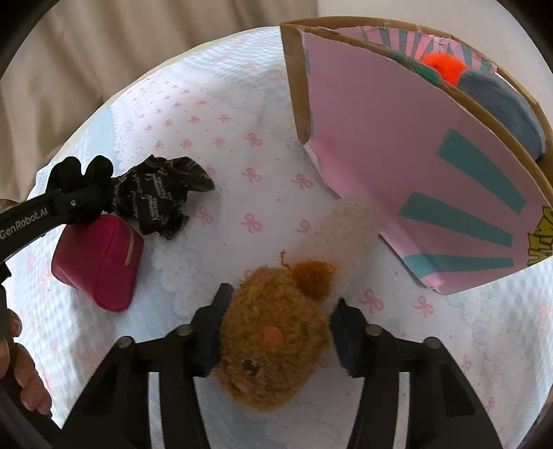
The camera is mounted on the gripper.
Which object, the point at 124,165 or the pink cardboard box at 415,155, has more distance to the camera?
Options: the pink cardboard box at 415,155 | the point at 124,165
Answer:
the point at 124,165
